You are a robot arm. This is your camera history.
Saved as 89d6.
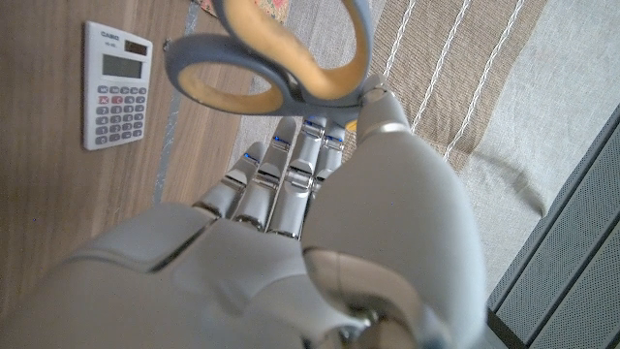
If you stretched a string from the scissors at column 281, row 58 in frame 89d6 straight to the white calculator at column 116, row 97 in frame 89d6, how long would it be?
Roughly 17.9 cm

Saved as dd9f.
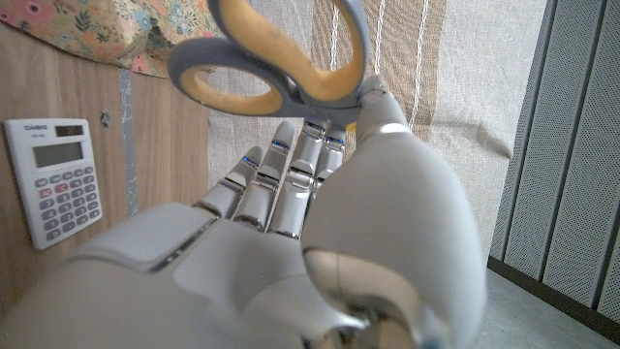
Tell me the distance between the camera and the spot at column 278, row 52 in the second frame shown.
Roughly 8.6 cm

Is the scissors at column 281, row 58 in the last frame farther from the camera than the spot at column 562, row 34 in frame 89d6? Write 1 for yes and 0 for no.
0

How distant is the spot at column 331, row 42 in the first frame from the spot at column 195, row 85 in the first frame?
Roughly 47.2 cm

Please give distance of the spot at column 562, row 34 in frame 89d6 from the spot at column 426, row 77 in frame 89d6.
Roughly 29.7 cm

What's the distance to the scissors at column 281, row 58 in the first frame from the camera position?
Roughly 8.4 cm

